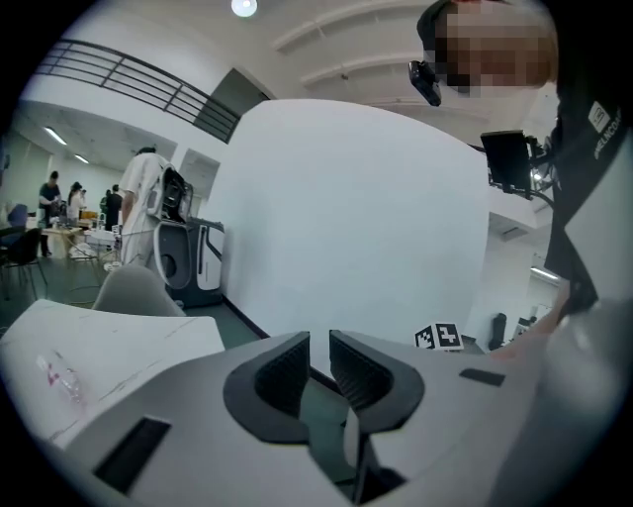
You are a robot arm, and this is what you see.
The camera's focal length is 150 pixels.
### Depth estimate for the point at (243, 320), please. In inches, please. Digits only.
60.7

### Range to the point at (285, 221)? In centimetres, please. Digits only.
134.0

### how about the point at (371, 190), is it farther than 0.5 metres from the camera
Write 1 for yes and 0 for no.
1

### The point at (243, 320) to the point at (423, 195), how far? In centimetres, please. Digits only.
204.5

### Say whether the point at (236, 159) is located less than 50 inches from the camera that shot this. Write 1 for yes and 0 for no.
0

